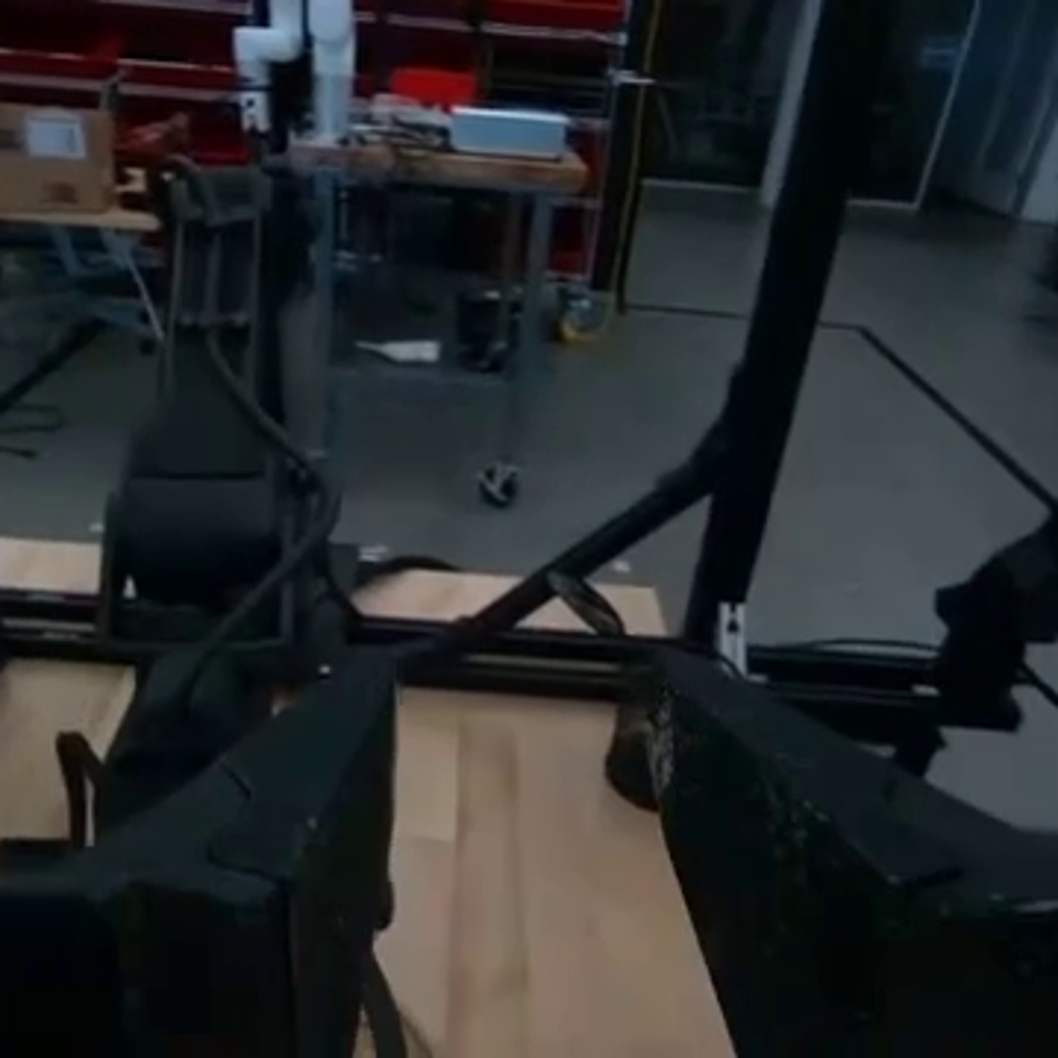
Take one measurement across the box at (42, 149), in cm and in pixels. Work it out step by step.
True size ≈ 28.1 cm
Edges: (42, 107), (42, 210)
Size in the image = 210 - 107 = 103 px
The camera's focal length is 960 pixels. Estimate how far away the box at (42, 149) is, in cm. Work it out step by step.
Depth = focal length · true size / size in the image = 960 · 28.1 / 103 = 261.9 cm
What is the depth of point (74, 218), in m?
2.710
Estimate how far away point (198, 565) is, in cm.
41.2
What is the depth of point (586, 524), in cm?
290.0
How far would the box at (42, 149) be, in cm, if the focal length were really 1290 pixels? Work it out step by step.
Depth = focal length · true size / size in the image = 1290 · 28.1 / 103 = 351.9 cm
